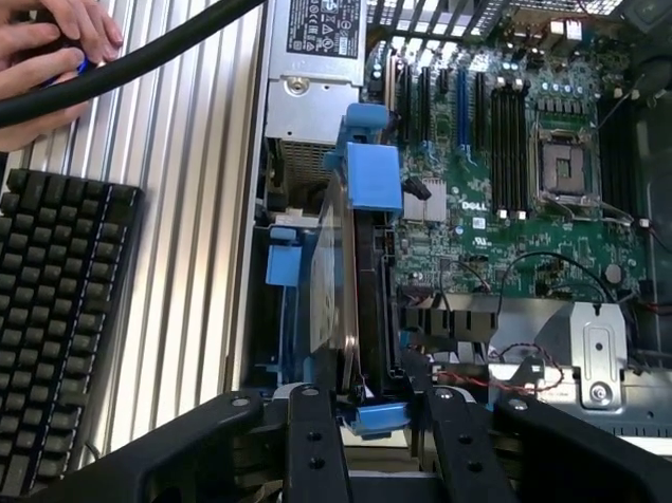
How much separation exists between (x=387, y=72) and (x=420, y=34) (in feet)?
0.23

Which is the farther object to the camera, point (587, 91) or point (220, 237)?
point (587, 91)

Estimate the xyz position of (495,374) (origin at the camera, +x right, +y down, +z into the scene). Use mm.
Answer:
(130, 100, 336)

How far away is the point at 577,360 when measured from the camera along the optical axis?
342mm

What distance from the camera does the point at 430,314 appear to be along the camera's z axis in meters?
0.35

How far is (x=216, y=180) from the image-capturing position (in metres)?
0.45

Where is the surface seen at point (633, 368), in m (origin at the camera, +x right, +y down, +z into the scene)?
(0.250, 0.099, 0.346)

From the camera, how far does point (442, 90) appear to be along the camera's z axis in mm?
461

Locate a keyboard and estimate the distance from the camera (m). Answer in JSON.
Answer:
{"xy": [50, 316], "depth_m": 0.382}

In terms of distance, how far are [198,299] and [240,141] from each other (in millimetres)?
179

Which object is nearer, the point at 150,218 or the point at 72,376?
the point at 72,376

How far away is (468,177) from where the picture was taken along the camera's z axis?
1.478ft

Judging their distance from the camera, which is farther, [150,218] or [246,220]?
[150,218]

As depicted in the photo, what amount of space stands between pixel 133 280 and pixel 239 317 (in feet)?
0.73

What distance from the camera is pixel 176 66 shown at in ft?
1.55

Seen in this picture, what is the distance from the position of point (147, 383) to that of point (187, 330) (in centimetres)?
6.4

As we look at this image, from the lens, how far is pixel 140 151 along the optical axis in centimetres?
45.0

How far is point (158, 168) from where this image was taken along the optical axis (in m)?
0.45

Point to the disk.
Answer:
[351,304]
